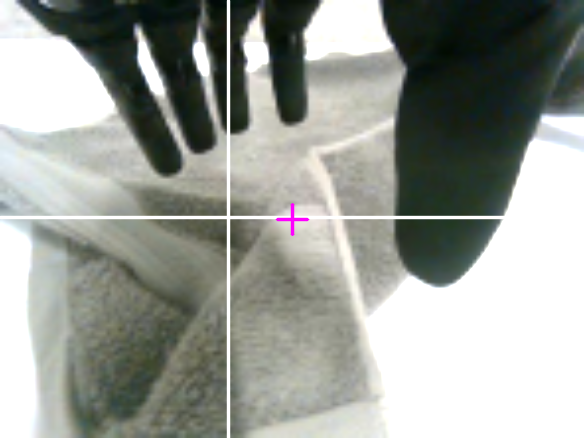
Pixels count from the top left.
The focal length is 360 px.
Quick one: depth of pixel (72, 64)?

53.3 centimeters.

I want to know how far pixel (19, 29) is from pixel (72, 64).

15.5 centimeters.

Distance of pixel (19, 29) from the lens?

58.8 centimeters.

